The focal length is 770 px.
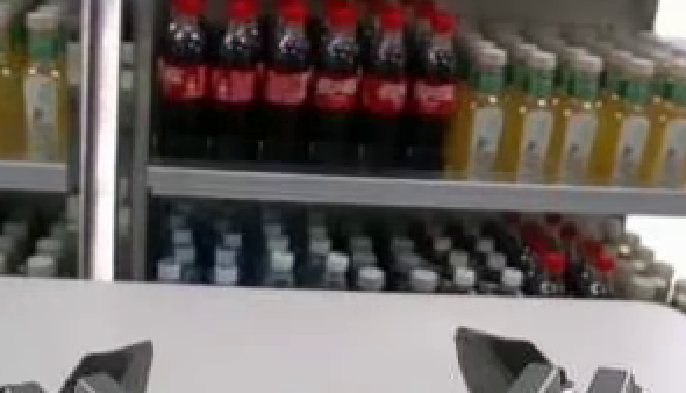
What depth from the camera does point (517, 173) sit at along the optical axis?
1.153 metres

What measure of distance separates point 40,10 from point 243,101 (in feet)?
0.984

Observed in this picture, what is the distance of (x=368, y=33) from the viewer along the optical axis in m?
1.090

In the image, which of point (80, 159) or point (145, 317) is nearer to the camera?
point (145, 317)

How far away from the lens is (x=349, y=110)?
1090 mm

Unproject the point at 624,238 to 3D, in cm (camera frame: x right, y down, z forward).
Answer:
(48.7, 7.2, 137.9)

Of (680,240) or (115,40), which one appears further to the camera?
(680,240)

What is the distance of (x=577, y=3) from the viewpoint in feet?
4.776

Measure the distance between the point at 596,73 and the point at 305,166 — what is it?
1.430 ft

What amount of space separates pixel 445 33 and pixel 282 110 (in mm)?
251

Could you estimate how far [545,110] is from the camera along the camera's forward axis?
1.128 meters

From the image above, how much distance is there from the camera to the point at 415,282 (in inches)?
45.65

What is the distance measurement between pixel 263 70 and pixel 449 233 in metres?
0.473

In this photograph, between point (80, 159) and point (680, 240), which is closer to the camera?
point (80, 159)

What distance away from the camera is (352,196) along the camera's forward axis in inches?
43.05

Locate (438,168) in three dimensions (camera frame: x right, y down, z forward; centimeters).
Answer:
(13.8, -4.2, 115.0)

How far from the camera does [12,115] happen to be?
1.017 meters

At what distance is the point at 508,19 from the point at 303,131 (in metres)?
0.546

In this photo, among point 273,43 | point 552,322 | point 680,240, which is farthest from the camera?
point 680,240

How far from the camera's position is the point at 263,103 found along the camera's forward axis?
1070 millimetres

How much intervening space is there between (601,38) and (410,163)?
1.477ft

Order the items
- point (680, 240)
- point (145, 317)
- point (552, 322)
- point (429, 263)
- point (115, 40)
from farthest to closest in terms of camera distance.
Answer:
point (680, 240)
point (429, 263)
point (115, 40)
point (552, 322)
point (145, 317)

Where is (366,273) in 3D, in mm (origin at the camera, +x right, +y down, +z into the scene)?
(32, 113, 1150)
